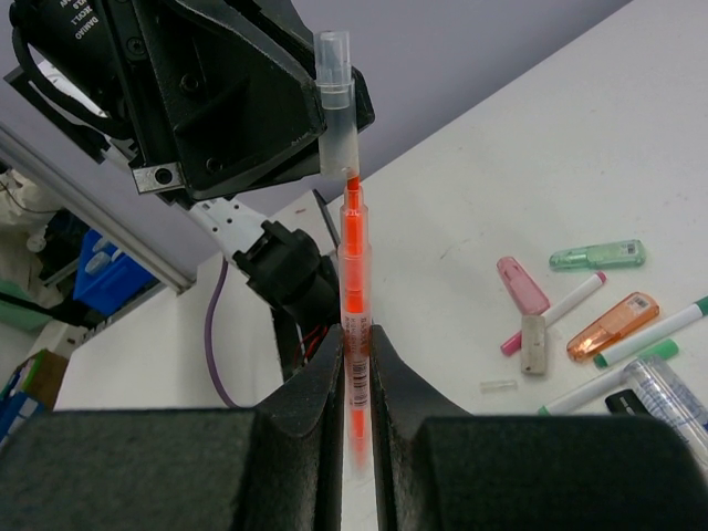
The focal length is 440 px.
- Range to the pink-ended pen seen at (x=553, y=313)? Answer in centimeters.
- About 41.8 cm.
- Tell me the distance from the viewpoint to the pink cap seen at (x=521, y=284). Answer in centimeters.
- About 45.0 cm.
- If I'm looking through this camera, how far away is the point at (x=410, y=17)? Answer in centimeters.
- About 66.0 cm.
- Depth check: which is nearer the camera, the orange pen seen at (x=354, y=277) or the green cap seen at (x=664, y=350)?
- The orange pen.
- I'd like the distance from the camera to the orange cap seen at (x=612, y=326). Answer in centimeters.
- About 37.8 cm.
